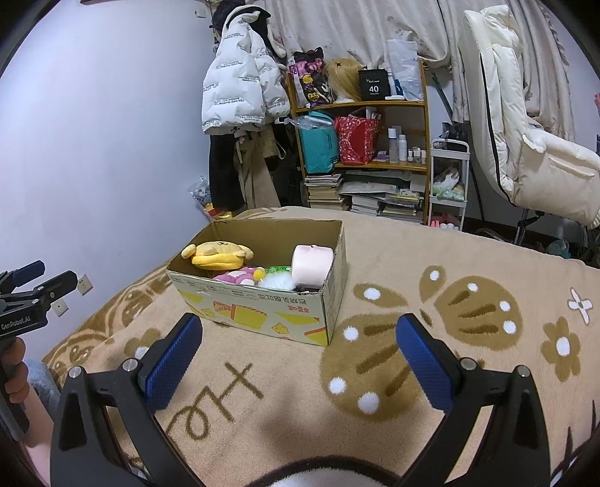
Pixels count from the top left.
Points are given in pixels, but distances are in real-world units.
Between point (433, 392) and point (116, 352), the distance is 47.1 centimeters.
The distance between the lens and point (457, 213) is 115.2 centimeters.
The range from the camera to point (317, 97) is 101.7 centimeters.
